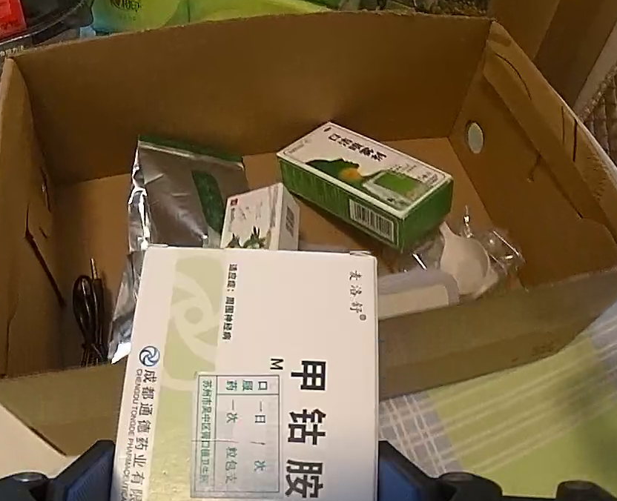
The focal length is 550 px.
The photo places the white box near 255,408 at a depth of 139 mm.
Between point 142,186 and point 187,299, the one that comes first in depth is point 187,299.
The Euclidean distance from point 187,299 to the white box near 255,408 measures 37 mm.
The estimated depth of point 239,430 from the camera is 136 mm.
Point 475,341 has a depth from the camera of 276 mm.
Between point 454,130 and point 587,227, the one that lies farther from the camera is point 454,130.
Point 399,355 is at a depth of 258 mm.
